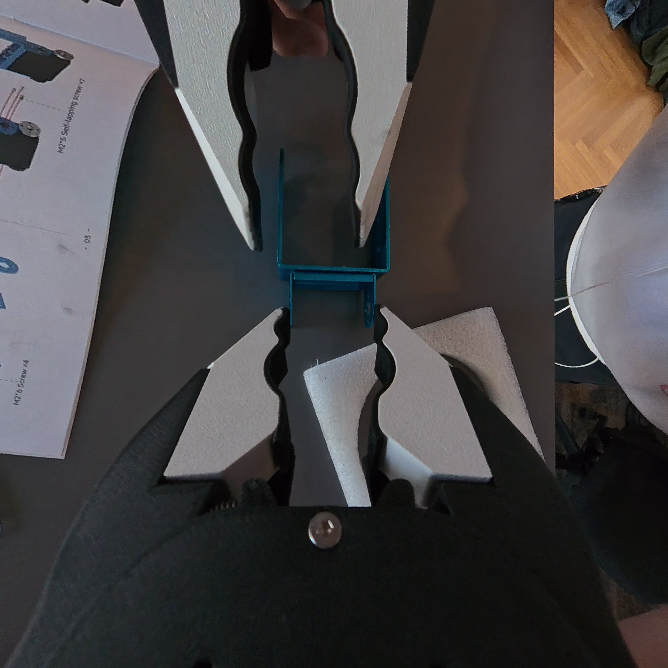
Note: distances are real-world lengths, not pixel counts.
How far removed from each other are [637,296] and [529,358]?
15.3cm

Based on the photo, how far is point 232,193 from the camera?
120 millimetres

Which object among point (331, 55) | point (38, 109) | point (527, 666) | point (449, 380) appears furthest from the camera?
point (331, 55)

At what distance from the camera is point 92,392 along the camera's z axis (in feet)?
0.451

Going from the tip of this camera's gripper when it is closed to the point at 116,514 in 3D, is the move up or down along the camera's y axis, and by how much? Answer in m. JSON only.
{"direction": "down", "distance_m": 0.050}

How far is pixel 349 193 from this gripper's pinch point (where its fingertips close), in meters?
0.071

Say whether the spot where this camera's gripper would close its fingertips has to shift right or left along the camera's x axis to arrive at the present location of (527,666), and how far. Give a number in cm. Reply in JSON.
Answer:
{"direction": "right", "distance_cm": 2.6}

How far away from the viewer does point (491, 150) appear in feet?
0.603

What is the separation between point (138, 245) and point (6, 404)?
9.5 centimetres

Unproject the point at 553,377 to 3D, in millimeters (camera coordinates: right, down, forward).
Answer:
(144, 28, 183)

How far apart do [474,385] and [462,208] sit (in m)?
0.138

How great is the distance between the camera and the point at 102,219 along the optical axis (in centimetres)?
13.6

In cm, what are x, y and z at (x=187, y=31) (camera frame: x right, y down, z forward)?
(-4.8, -10.0, 9.2)

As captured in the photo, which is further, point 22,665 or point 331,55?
point 331,55

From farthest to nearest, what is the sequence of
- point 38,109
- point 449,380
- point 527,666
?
point 38,109
point 449,380
point 527,666

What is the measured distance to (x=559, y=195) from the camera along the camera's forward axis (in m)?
1.493

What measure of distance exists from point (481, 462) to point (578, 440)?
1.935 metres

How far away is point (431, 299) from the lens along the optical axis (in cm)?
17.2

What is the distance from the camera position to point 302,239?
0.525 feet

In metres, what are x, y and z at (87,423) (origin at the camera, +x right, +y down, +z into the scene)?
(-0.120, 0.044, 0.136)

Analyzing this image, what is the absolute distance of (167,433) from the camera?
7.2 cm

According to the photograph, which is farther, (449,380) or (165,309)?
(165,309)

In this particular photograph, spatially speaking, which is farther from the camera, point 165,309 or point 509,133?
point 509,133

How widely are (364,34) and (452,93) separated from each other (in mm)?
123

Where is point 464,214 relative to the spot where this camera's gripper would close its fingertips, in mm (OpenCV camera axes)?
(84, -62, 25)

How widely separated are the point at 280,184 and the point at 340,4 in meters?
0.064

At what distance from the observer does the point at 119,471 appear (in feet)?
0.208
